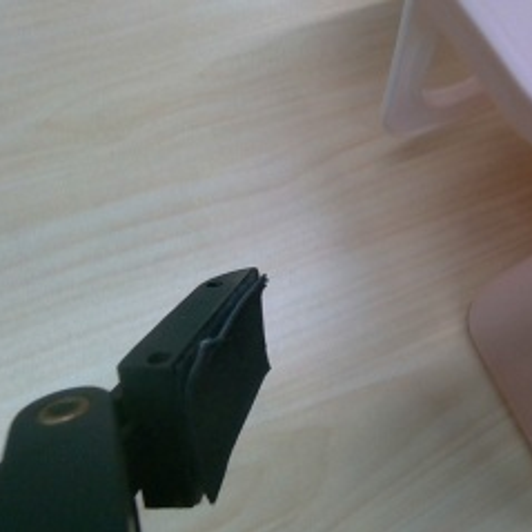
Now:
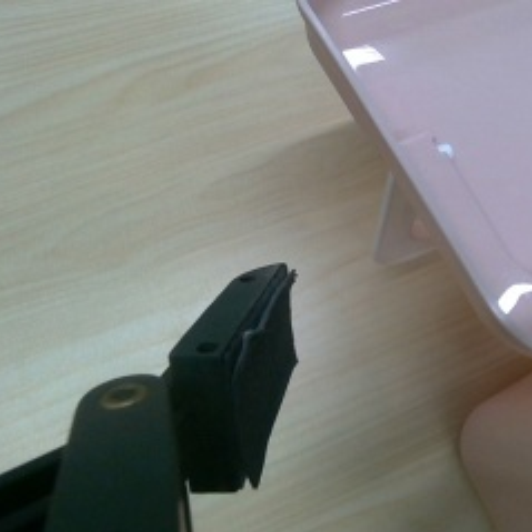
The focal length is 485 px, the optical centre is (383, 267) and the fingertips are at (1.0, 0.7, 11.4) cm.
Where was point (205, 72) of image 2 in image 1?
out of view
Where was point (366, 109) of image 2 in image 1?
out of view
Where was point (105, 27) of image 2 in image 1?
out of view
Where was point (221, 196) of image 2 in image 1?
[221, 77]
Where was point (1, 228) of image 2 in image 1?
out of view
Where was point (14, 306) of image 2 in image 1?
[7, 176]
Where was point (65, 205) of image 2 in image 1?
[57, 78]
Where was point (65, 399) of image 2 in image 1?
[65, 270]
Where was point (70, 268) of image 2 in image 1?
[65, 140]
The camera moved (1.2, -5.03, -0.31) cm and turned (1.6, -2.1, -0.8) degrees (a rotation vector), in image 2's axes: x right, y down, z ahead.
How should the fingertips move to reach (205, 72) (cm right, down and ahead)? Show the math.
In image 1: out of view, so can't triangulate
Depth ≈ 25.1 cm
Right of the camera = (x − centre x) × depth ÷ focal length = (205 − 383) × 25.1 ÷ 485 = -9.2 cm
Down from the camera = (y − centre y) × depth ÷ focal length = (72 − 267) × 25.1 ÷ 485 = -10.1 cm
Offset = (right, down, depth) − fingertips = (-9.2, -10.1, 25.1) − (1.0, 0.7, 11.4) = (-10.2, -10.8, 13.7) cm
Between the fingers? no
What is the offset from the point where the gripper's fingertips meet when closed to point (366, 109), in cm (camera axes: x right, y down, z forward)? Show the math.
In image 1: out of view, so can't triangulate
Depth ≈ 13.7 cm
Right of the camera = (x − centre x) × depth ÷ focal length = (366 − 383) × 13.7 ÷ 485 = -0.5 cm
Down from the camera = (y − centre y) × depth ÷ focal length = (109 − 267) × 13.7 ÷ 485 = -4.5 cm
Offset = (right, down, depth) − fingertips = (-0.5, -4.5, 13.7) − (1.0, 0.7, 11.4) = (-1.5, -5.2, 2.3) cm
Between the fingers? no
